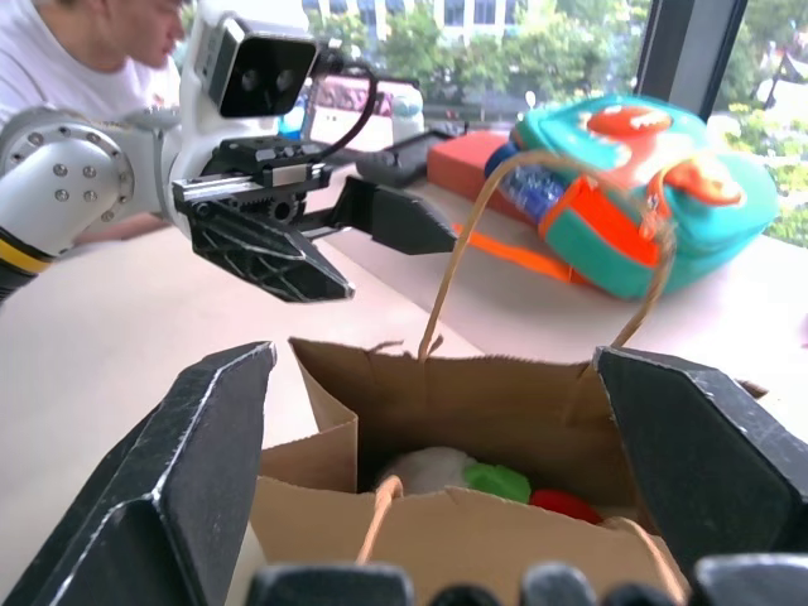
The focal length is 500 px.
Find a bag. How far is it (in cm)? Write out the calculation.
Location: (647, 145)
Endpoints: (559, 109), (717, 267)
Size in the image = sqrt((717 - 559)^2 + (267 - 109)^2) = 223 px
Physical size: about 24.3 cm
Depth = focal length * physical size / size in the image = 500 * 24.3 / 223 = 54.5 cm
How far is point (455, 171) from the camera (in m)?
0.68
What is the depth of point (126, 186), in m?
0.27
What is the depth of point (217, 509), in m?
0.07
